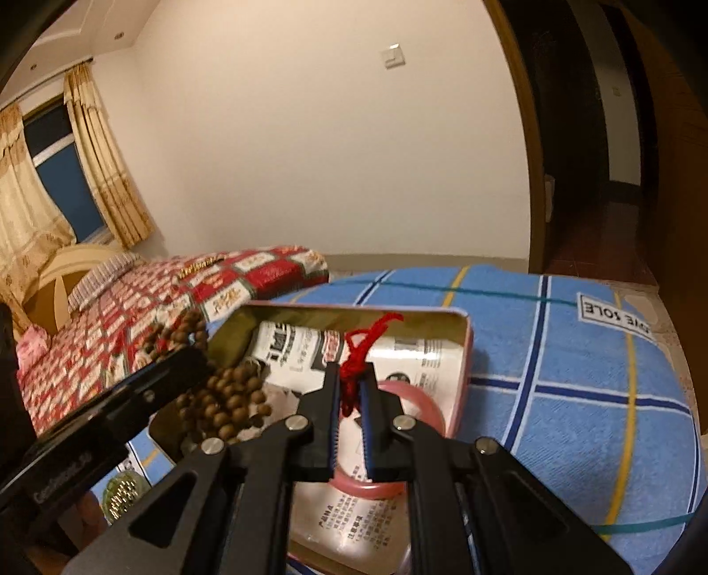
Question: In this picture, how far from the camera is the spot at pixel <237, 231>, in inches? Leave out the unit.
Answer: 75

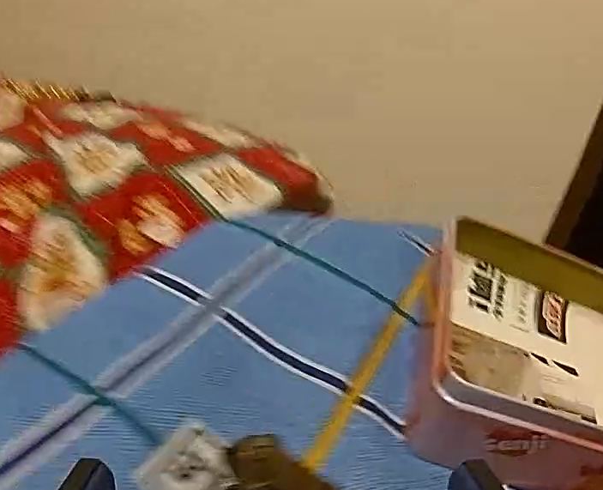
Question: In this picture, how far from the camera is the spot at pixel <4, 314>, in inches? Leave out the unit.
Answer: 9

